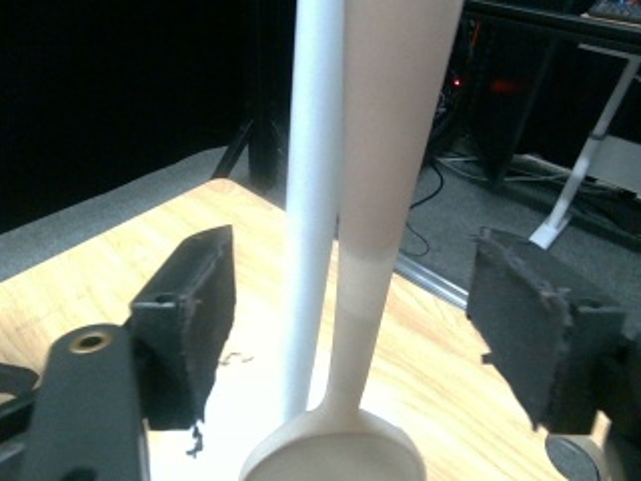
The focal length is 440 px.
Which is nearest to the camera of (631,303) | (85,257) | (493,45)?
(85,257)

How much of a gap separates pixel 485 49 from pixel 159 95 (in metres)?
1.34

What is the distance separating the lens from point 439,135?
6.574 feet

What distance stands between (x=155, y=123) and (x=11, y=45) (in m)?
0.49

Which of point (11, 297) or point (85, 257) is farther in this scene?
point (85, 257)

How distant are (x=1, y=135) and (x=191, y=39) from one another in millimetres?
684

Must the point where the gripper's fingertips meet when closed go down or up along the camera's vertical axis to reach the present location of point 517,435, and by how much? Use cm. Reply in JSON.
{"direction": "down", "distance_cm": 16.4}

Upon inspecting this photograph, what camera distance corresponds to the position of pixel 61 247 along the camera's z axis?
52.17 inches

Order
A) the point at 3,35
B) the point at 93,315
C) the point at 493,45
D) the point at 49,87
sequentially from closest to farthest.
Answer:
the point at 93,315 < the point at 3,35 < the point at 49,87 < the point at 493,45

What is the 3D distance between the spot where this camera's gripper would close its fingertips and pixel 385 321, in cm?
37.3

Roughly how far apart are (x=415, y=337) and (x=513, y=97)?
149.8cm

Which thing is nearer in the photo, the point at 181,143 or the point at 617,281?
the point at 617,281

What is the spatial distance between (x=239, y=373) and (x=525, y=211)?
5.263 ft

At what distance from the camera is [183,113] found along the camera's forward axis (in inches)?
63.55

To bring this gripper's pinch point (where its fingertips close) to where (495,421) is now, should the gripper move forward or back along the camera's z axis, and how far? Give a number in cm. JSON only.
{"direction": "forward", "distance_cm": 27.7}

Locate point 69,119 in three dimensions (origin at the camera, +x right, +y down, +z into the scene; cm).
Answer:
(-77.2, -37.2, 131.0)

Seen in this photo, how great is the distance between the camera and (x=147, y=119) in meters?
1.51

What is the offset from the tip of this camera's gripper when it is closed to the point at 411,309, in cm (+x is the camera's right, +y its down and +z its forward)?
(9.5, 7.1, 37.4)

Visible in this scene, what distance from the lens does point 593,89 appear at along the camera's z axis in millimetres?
1725

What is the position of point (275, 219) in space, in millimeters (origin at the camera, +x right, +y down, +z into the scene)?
(-63, -29, 604)

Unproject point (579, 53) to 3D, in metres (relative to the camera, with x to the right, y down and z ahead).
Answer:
(1.002, -0.724, 1.695)

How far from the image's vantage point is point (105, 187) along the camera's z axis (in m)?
1.49

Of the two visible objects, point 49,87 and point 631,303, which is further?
point 631,303

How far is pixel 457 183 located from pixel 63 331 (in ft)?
5.59

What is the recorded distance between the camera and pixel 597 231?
5.384ft

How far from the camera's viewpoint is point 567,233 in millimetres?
1624

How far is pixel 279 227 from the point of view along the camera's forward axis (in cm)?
59.2
